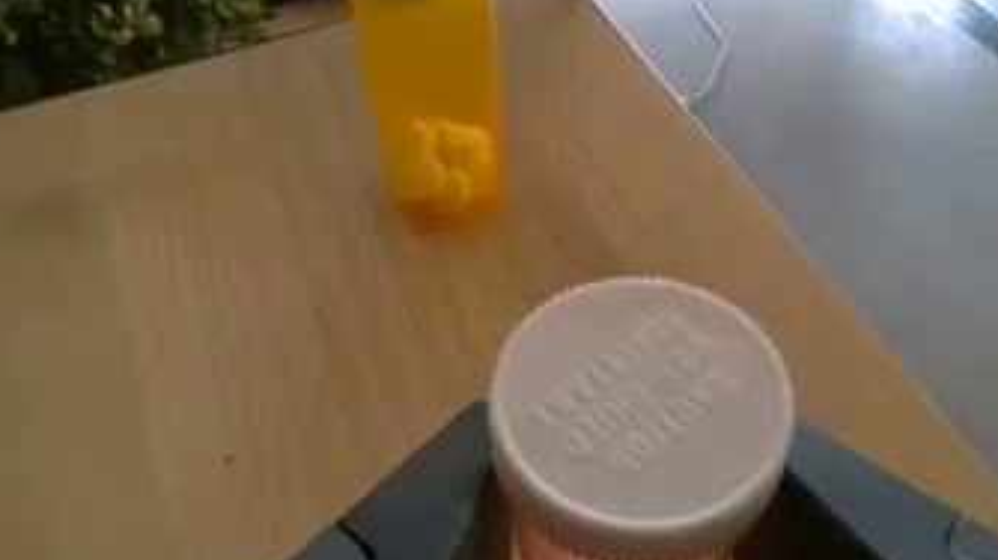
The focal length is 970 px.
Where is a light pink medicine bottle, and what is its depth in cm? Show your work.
Pixel: (644, 388)
Endpoints: (513, 517), (776, 488)
Apparent size = √((776 - 513)² + (517 - 488)²) = 265 px
Actual size ≈ 2.2 cm
Depth = focal length × actual size / apparent size = 970 × 2.2 / 265 = 8.1 cm
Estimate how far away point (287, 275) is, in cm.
17.3
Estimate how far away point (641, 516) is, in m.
0.075
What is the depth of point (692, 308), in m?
0.088
